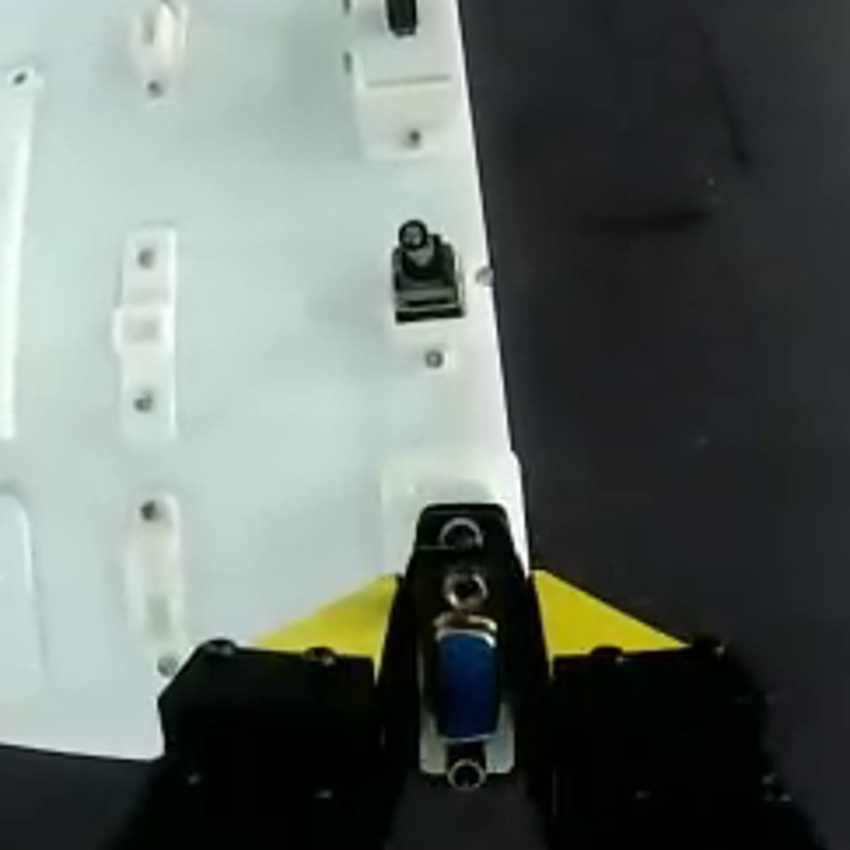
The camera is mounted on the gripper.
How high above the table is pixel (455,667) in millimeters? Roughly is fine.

95 mm

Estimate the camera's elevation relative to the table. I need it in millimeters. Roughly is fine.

197 mm

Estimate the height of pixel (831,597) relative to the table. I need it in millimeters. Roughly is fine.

0 mm

